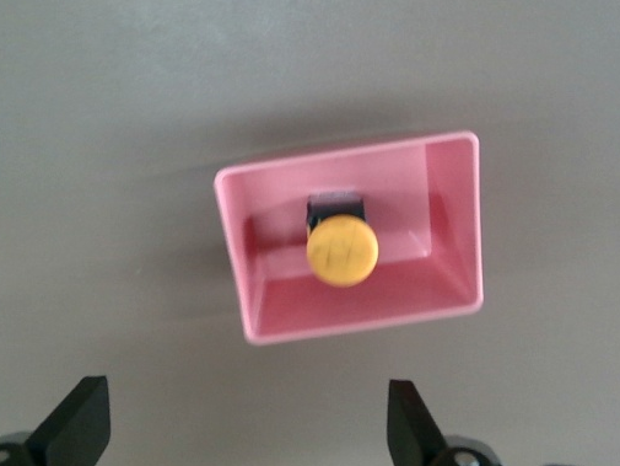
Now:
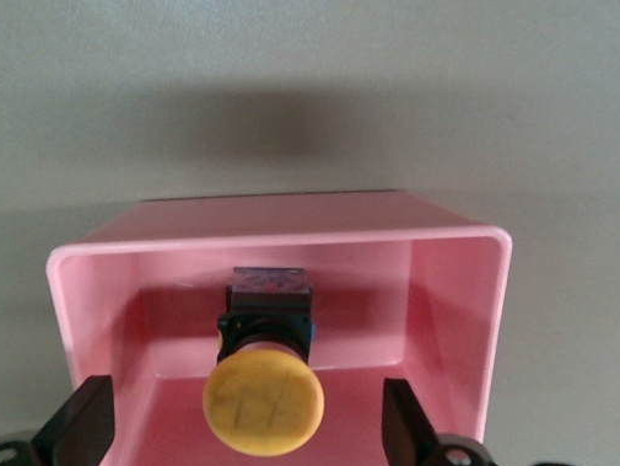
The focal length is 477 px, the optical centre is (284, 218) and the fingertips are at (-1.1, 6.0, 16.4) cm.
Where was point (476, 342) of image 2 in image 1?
[469, 212]
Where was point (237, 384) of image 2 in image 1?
[326, 237]
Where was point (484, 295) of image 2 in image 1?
[468, 181]
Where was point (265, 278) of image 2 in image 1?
[331, 195]
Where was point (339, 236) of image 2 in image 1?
[375, 147]
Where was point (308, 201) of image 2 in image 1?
[354, 140]
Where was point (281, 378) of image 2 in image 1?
[351, 231]
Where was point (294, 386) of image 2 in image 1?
[359, 235]
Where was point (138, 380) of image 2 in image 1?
[255, 274]
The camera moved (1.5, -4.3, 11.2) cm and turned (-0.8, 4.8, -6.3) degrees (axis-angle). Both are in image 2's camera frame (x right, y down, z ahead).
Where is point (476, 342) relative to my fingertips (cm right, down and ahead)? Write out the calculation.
Match in image 1: (469, 212)
Lens distortion: small
Corrected for the turn = (469, 212) rotated by (0.8, -4.8, 6.3) degrees = (424, 223)
Shift in y = 223 − 342 = -119 px
Pixels from centre = 223 − 218 = 5 px
Depth = (focal length × move down − pixels from centre × move ahead) / shift = (477 × (-4.3) − 5 × 11.2) / (-119) = (-2051.1 − 56) / (-119) = -2107.1 / (-119) = 17.7 cm
Right of the camera = (x − centre x) × depth / focal length = (476 − 284) × 17.7 / 477 = 7.1 cm
Down from the camera = (y − centre y) × depth / focal length = (342 − 218) × 17.7 / 477 = 4.6 cm
From the fingertips = (right, down, depth) − fingertips = (7.1, 4.6, 17.7) − (-1.1, 6.0, 16.4) = (8.2, -1.4, 1.3) cm
Between the fingers? no
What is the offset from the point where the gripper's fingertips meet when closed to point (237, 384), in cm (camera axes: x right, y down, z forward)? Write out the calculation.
Match in image 1: (326, 237)
Lens distortion: small
Corrected for the turn = (326, 237) rotated by (0.8, -4.8, 6.3) degrees = (284, 233)
Shift in y = 233 − 384 = -151 px
Pixels from centre = 233 − 218 = 15 px
Depth = (focal length × move down − pixels from centre × move ahead) / shift = (477 × (-4.3) − 15 × 11.2) / (-151) = (-2051.1 − 168) / (-151) = -2219.1 / (-151) = 14.7 cm
Right of the camera = (x − centre x) × depth / focal length = (237 − 284) × 14.7 / 477 = -1.4 cm
Down from the camera = (y − centre y) × depth / focal length = (384 − 218) × 14.7 / 477 = 5.1 cm
From the fingertips = (right, down, depth) − fingertips = (-1.4, 5.1, 14.7) − (-1.1, 6.0, 16.4) = (-0.3, -0.9, -1.7) cm
Between the fingers? maybe
